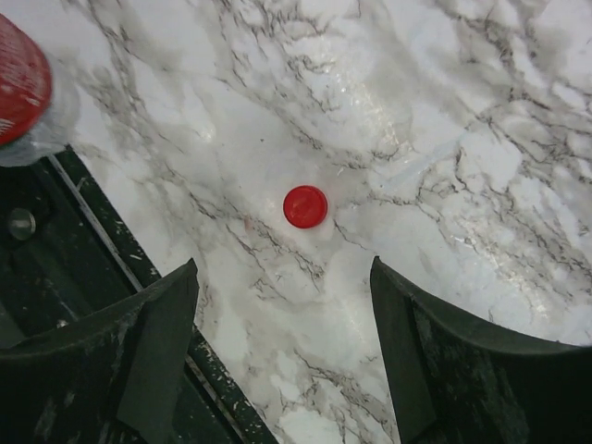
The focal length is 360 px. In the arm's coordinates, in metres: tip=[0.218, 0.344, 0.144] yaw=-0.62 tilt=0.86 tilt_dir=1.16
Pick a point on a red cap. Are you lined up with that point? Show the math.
Red cap: at (305, 203)
Where the gripper would land if lowered straight down: (329, 243)
Error right in the image ≈ -0.016 m
Error up in the image ≈ 0.031 m
Image right, in the arm's axes = (cos(yaw), sin(yaw)) = (cos(-0.62), sin(-0.62)) = (0.814, -0.581)
Image up, in the arm's axes = (-sin(yaw), cos(yaw)) = (0.581, 0.814)
Move = error right * image right + error up * image up = -0.016 * (0.814, -0.581) + 0.031 * (0.581, 0.814) = (0.005, 0.035) m
Target = tip + move = (0.218, 0.344) + (0.005, 0.035) = (0.223, 0.379) m
Distance to move = sqrt(0.005^2 + 0.035^2) = 0.035 m
Lined up (within 0.02 m)? 0.035 >= 0.02, so no
